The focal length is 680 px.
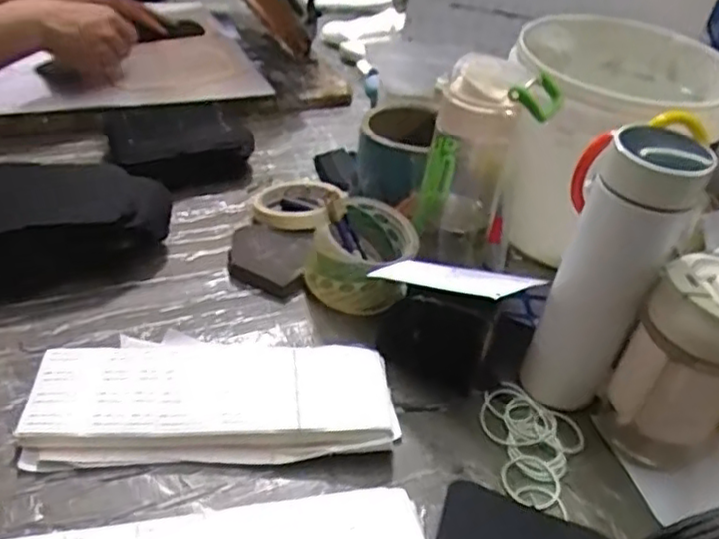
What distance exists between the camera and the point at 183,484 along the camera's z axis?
1.507ft

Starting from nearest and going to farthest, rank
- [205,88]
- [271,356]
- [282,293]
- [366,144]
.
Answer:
[271,356]
[282,293]
[366,144]
[205,88]

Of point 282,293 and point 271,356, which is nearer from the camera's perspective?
point 271,356

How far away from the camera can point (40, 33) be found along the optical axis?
72.3 centimetres

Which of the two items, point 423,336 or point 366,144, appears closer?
point 423,336

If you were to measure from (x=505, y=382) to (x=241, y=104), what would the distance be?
50.1 cm

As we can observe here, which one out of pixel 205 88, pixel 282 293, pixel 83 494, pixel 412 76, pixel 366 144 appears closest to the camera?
pixel 83 494

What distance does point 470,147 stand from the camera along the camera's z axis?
1.940ft

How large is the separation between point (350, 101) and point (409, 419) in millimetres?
548

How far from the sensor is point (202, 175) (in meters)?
0.738

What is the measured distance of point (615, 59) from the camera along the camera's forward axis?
70.8 centimetres

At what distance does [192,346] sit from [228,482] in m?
0.121

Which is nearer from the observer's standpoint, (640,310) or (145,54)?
(640,310)

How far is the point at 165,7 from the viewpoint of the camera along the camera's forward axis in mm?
1038

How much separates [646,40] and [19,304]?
0.647 m

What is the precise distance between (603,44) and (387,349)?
1.295 feet

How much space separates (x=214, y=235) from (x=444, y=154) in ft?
0.802

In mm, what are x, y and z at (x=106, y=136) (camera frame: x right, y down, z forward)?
(-283, -148, 757)

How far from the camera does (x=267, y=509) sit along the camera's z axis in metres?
0.457

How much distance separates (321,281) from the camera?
1.959 feet

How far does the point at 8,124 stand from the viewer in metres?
0.754

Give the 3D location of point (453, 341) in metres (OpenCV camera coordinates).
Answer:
(0.077, 0.059, 0.561)

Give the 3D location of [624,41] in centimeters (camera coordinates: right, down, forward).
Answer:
(27.0, -23.3, 70.2)
